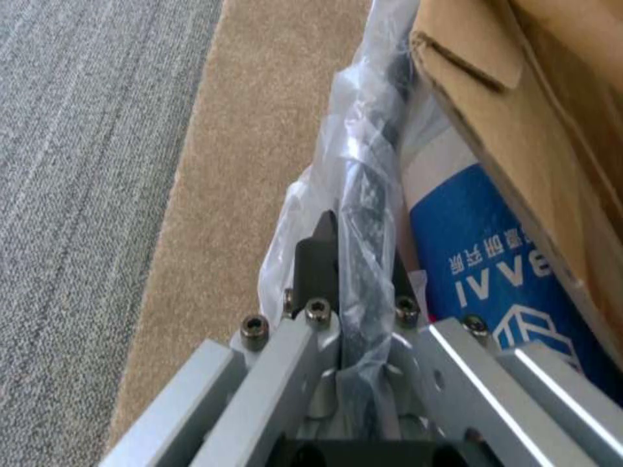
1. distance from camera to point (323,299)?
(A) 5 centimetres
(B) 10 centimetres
B
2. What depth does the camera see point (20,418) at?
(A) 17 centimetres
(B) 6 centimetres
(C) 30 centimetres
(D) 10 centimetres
C
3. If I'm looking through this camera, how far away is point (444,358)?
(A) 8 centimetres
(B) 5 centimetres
A
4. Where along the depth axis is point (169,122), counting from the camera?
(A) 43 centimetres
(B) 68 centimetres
A
